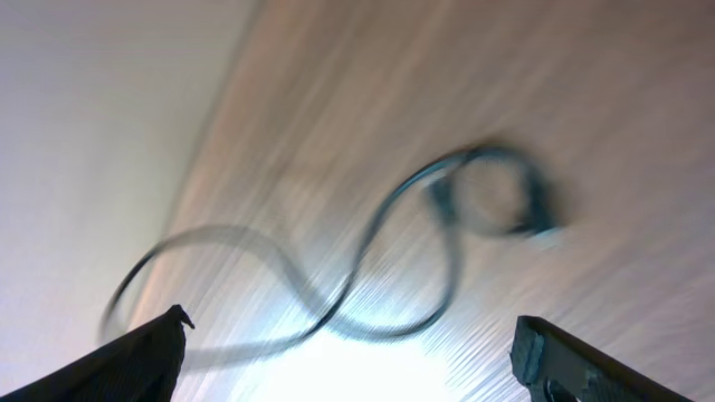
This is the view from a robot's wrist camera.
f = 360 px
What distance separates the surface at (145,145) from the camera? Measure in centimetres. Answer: Roughly 39.3 centimetres from the viewpoint.
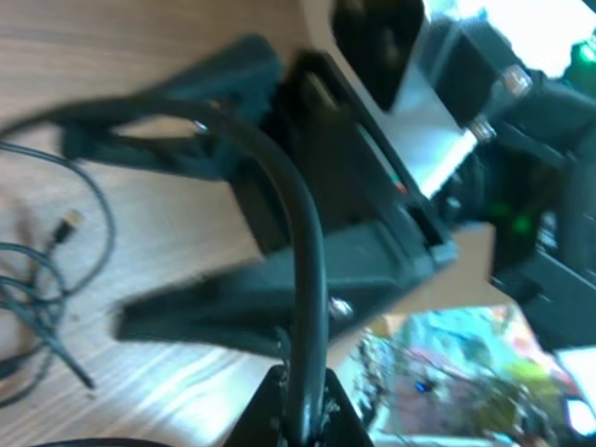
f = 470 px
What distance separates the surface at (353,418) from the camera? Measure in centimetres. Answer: Roughly 7.0 centimetres from the viewpoint.
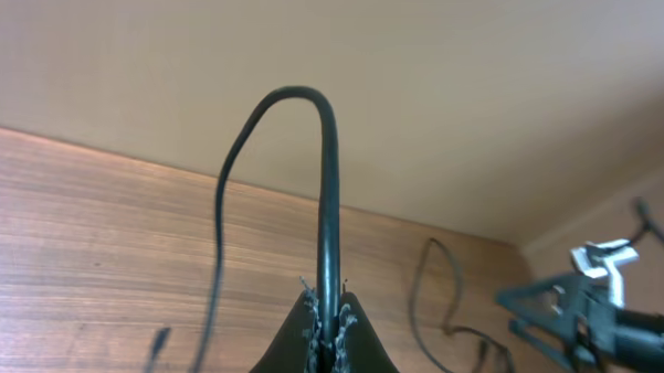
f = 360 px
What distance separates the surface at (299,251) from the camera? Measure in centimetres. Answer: Roughly 65.6 centimetres from the viewpoint.
